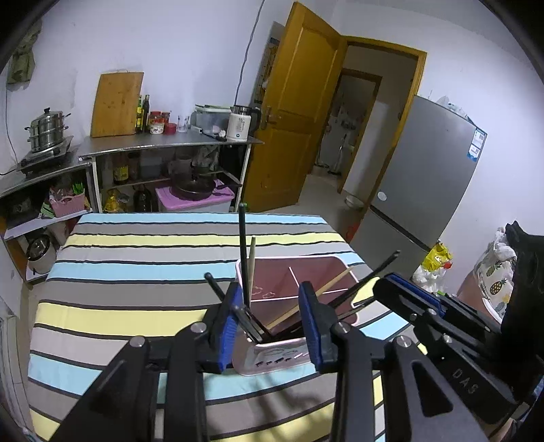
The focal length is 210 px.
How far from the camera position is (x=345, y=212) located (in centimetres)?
257.6

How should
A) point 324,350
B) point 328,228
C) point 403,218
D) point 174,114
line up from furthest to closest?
point 174,114 → point 403,218 → point 328,228 → point 324,350

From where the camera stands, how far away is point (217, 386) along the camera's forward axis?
214 millimetres

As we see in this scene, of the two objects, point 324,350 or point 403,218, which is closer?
point 324,350

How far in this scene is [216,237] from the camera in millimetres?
469

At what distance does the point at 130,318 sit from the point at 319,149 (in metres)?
3.694

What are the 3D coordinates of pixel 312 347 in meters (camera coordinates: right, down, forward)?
(0.019, 0.049, 0.079)

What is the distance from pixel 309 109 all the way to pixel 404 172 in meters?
1.069

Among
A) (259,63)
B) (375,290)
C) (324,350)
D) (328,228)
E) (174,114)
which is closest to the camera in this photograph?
(324,350)

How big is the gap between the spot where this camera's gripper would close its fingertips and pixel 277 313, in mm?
116

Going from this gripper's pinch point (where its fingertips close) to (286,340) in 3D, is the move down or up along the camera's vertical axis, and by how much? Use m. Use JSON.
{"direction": "down", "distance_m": 0.074}

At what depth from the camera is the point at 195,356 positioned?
2.54 inches

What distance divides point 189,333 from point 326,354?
0.056 m

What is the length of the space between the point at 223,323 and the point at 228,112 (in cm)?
145.9

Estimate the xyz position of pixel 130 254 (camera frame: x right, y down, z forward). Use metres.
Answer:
(-0.273, 0.042, 0.346)

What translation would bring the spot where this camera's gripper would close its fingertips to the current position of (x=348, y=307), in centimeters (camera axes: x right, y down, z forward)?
(10.5, 6.3, 12.0)

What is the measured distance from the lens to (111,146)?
0.774m

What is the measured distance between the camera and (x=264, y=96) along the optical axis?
4.183ft

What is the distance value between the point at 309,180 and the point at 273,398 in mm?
3255

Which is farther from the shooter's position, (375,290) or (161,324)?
(161,324)

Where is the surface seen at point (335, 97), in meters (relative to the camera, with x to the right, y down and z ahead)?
(1.143, -2.328, 2.907)

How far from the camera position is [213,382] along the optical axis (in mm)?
218

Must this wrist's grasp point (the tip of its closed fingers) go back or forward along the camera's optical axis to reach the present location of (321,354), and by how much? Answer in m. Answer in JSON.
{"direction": "back", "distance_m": 0.061}

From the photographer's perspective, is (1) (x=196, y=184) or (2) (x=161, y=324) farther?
(1) (x=196, y=184)

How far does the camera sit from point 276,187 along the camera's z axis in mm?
1947

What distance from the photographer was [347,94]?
113.34 inches

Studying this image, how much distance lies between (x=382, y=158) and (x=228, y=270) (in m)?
2.847
